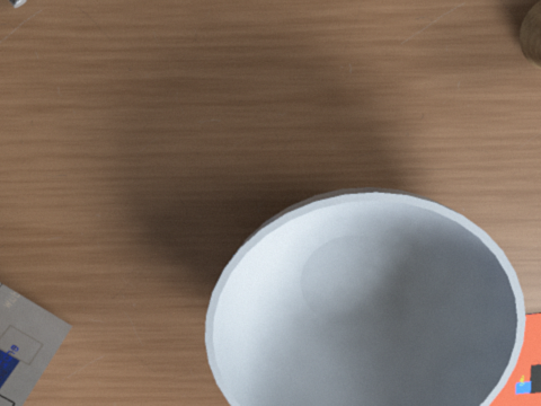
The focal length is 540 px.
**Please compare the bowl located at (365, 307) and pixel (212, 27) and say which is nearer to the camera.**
pixel (212, 27)

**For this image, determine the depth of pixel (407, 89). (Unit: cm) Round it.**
22 cm

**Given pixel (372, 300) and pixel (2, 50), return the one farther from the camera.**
pixel (372, 300)

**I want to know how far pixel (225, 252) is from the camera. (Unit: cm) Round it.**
25 cm

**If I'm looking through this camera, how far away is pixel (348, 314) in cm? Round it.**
26 cm

